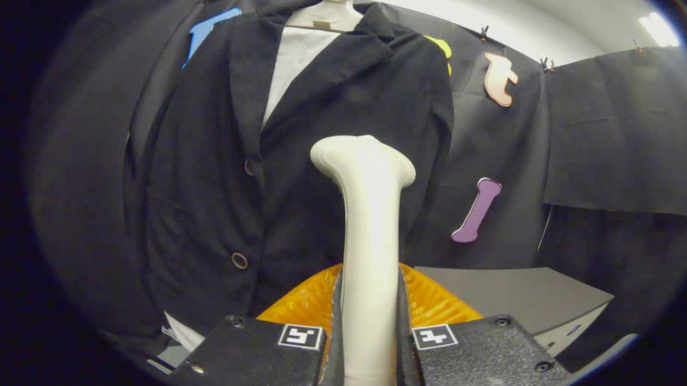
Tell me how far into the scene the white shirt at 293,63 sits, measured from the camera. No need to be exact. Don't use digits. ten inches
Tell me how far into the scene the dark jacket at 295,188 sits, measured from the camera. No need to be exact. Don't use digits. ten inches
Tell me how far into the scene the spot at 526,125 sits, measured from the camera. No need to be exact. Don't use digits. twenty-nine inches
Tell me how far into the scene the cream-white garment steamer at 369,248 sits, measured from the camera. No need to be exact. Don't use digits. five inches
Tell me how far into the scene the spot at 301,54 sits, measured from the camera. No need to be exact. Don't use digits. ten inches
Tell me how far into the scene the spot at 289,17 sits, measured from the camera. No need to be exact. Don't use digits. ten inches
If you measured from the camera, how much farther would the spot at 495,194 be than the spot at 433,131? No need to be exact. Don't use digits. twenty inches
